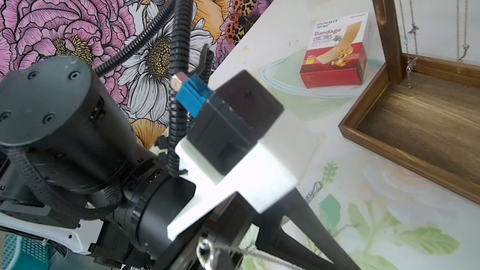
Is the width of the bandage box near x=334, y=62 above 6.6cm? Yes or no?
Yes
